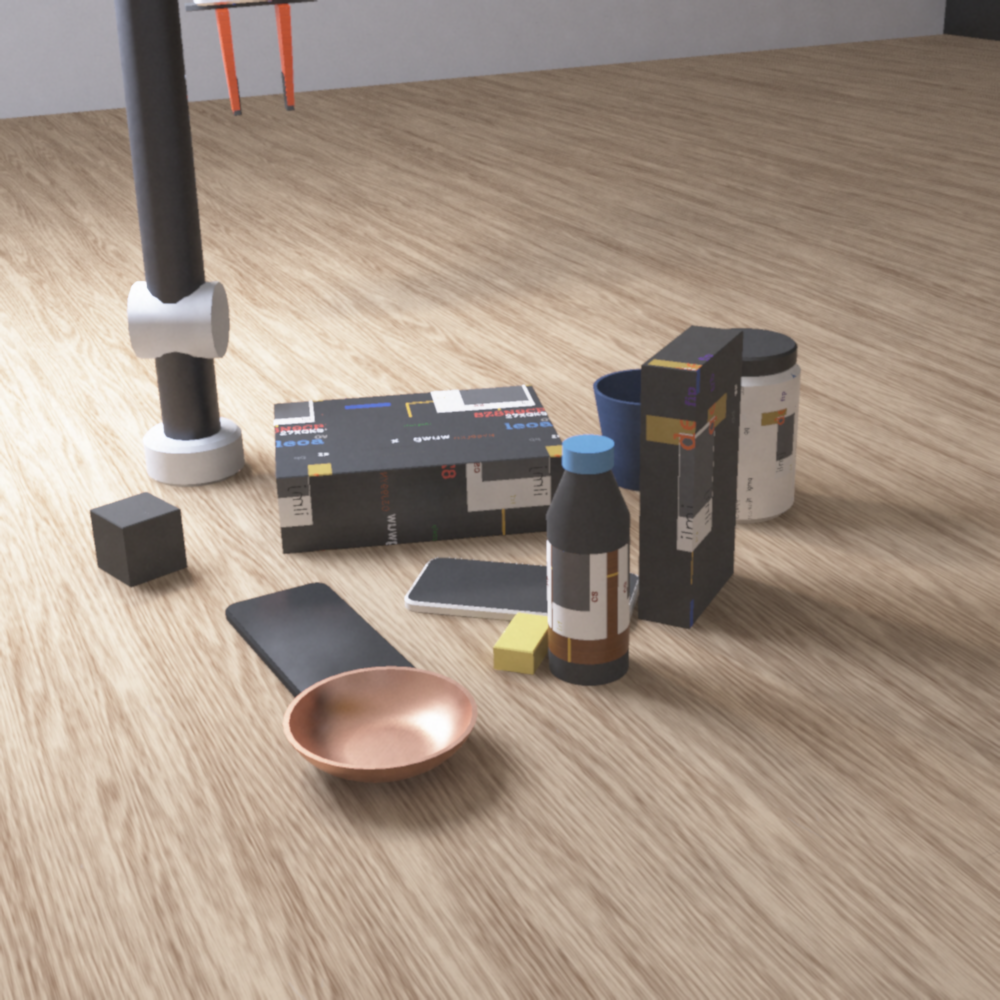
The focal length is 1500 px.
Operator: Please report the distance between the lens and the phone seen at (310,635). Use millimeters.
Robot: 954
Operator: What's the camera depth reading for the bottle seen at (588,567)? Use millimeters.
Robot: 872
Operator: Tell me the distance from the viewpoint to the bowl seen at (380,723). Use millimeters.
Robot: 863
